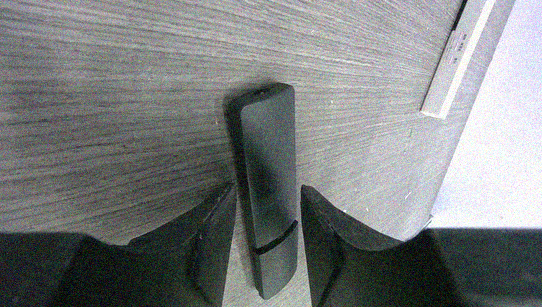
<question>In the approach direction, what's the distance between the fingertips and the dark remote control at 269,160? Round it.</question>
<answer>I'd say 0.01 metres.</answer>
